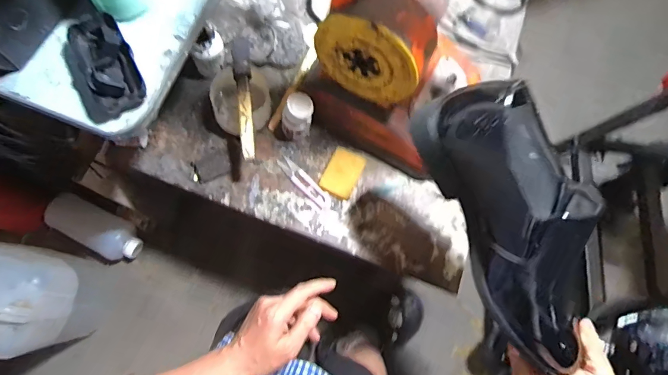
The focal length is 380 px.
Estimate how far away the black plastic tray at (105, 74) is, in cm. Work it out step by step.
Edge pixels: (79, 19), (119, 117)
Real span across the view ≈ 10.8 cm
Span in pixels = √((119 - 79)² + (117 - 19)²) = 106 px
Distance = focal length · real span / span in pixels = 380 · 10.8 / 106 = 38.7 cm
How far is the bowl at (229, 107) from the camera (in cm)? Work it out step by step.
Edge pixels: (230, 66), (230, 134)
Real span across the view ≈ 10.2 cm
Span in pixels = 134 - 66 = 68 px
Distance = focal length · real span / span in pixels = 380 · 10.2 / 68 = 57.0 cm
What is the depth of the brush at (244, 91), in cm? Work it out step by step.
Edge pixels: (239, 37), (247, 160)
Real span across the view ≈ 17.1 cm
Span in pixels = √((247 - 239)² + (160 - 37)²) = 123 px
Distance = focal length · real span / span in pixels = 380 · 17.1 / 123 = 52.8 cm
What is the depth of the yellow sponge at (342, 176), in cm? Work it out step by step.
Edge pixels: (353, 151), (331, 195)
Real span across the view ≈ 7.3 cm
Span in pixels = √((353 - 331)² + (195 - 151)²) = 49 px
Distance = focal length · real span / span in pixels = 380 · 7.3 / 49 = 56.6 cm
